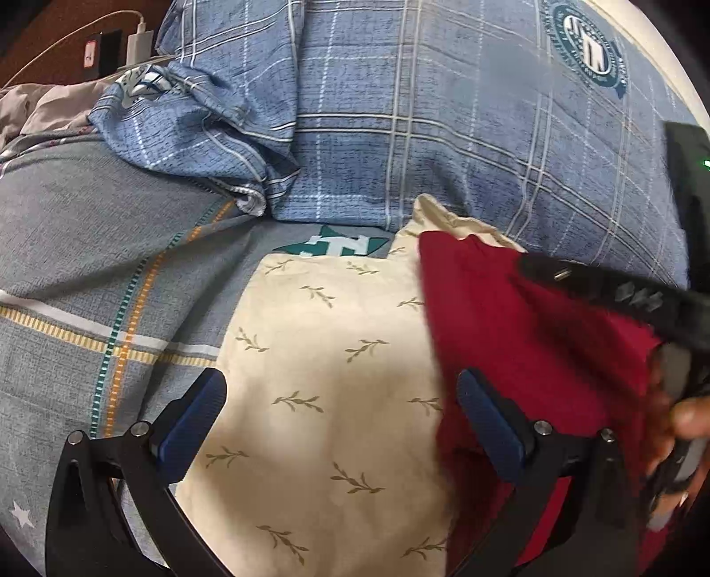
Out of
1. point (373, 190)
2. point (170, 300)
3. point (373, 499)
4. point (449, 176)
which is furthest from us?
point (373, 190)

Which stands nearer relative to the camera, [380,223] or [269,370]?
[269,370]

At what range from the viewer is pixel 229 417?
126mm

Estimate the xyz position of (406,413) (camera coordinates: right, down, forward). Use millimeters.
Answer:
(33, 63, 127)

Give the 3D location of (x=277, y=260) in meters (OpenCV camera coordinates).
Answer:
(-0.053, -0.025, 0.221)

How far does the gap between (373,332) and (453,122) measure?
0.669ft

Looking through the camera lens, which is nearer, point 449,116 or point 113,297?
point 113,297

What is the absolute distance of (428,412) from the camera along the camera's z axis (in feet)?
0.42

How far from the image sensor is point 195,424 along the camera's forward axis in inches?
2.98

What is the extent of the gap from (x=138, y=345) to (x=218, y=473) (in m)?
0.08

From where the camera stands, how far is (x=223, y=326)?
17.4 cm

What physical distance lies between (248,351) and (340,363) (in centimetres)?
5.7

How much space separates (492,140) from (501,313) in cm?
17.0

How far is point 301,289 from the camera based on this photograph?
0.620 ft

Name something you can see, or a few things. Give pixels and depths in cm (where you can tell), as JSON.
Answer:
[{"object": "blue checked quilt", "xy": [422, 116], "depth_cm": 20.5}, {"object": "red shirt", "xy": [510, 337]}, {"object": "grey bedsheet", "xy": [89, 248]}, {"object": "white charger", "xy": [140, 42]}]

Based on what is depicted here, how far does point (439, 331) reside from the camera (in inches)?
5.96

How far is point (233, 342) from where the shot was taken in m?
0.16

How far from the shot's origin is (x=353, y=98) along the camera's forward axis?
0.21 metres
